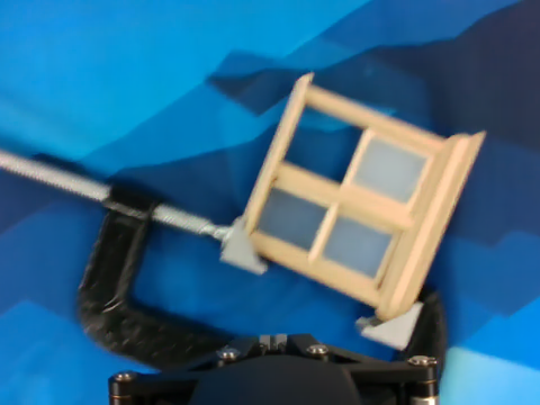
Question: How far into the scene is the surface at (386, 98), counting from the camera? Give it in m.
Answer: 0.414 m

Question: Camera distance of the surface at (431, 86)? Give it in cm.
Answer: 41.3 cm

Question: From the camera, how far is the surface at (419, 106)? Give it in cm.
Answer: 41.4 cm

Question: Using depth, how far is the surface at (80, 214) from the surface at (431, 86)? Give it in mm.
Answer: 305 mm

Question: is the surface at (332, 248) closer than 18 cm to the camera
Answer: no

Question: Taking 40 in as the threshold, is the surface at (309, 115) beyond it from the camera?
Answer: no

